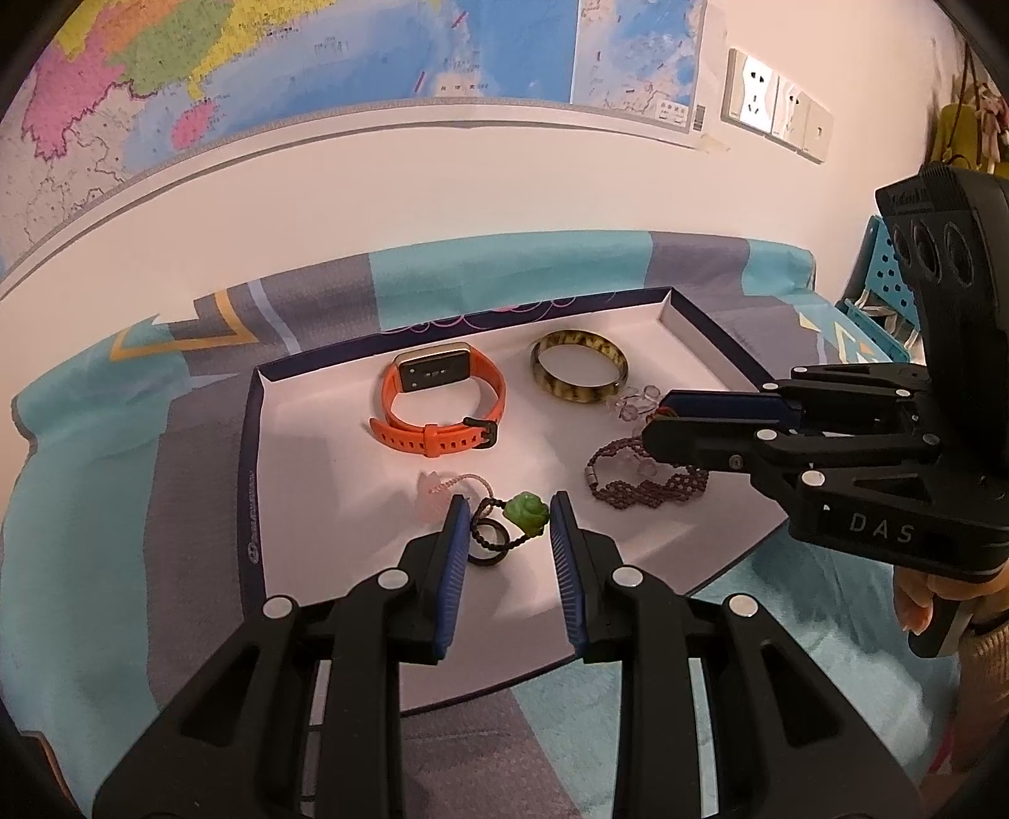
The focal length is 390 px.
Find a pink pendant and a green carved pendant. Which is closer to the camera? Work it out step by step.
Pink pendant: at (436, 498), depth ≈ 17.1 cm
Green carved pendant: at (528, 514), depth ≈ 12.0 cm
Comparison: 12.0 < 17.1
Closer: green carved pendant
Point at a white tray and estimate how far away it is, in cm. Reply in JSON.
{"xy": [316, 567], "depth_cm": 14.4}
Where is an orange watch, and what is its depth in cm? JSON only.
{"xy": [442, 404], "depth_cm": 21.5}
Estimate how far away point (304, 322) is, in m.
0.257
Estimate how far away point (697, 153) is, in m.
0.292
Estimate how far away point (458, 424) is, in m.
0.182
